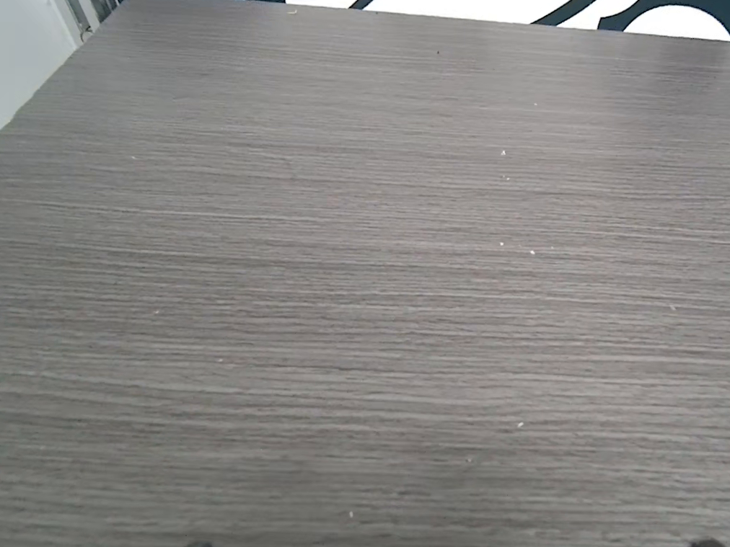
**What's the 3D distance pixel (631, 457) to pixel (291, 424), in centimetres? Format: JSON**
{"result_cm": 12.0}

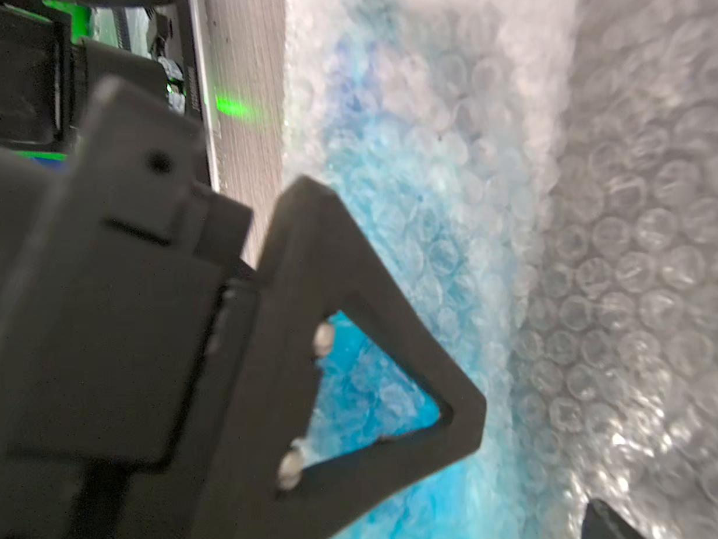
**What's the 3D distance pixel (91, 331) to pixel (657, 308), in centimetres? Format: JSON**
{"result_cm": 11.5}

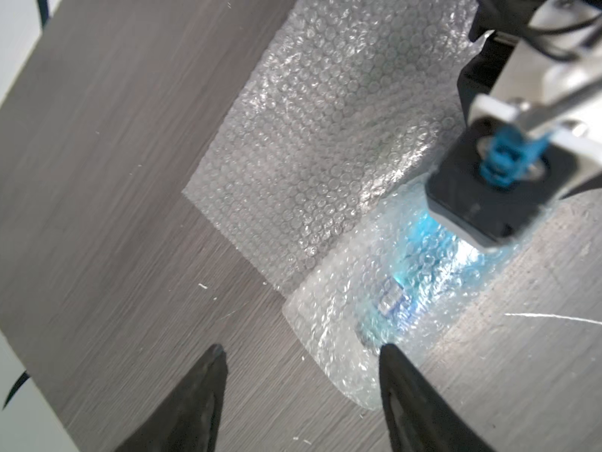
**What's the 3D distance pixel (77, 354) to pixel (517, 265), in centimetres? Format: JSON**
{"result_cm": 45.0}

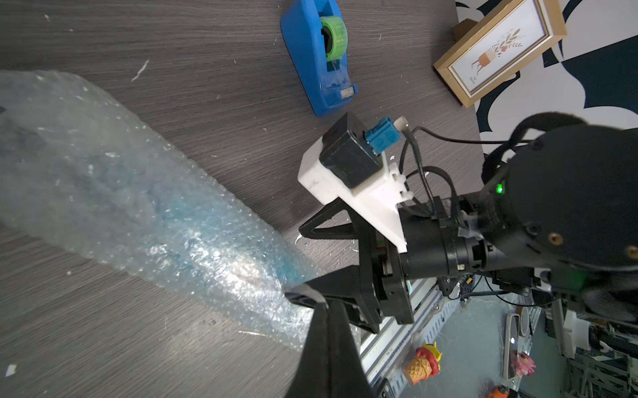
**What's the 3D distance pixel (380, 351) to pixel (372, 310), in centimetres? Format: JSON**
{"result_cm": 23.9}

